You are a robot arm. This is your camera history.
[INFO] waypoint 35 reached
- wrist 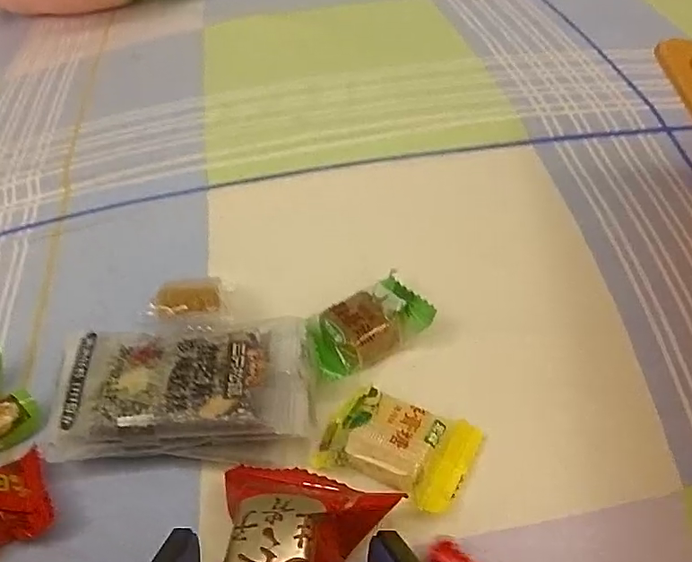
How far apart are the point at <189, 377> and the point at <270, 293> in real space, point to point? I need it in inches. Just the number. 2.3
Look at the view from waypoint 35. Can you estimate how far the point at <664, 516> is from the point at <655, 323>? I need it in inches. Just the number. 2.9
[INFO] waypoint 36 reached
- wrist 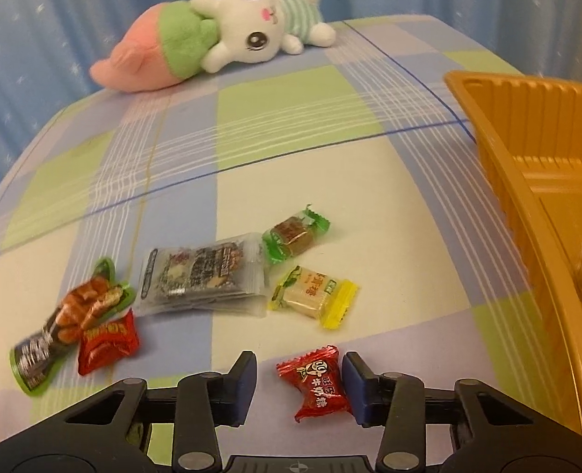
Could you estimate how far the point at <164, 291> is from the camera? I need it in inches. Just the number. 7.7
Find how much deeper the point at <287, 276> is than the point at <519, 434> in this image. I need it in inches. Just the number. 6.0
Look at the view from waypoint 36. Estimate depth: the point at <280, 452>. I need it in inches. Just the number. 5.6
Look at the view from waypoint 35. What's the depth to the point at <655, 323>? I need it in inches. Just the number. 8.8
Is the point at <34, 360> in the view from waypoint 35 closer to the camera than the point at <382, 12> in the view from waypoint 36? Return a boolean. true
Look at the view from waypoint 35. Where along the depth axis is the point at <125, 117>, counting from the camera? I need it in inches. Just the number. 13.7
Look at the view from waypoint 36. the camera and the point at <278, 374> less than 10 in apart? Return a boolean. true
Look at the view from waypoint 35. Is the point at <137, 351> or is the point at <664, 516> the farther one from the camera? point at <137, 351>
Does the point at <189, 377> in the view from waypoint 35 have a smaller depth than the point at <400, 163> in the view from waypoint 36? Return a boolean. true
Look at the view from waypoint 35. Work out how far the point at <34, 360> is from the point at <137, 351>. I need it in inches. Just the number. 2.4
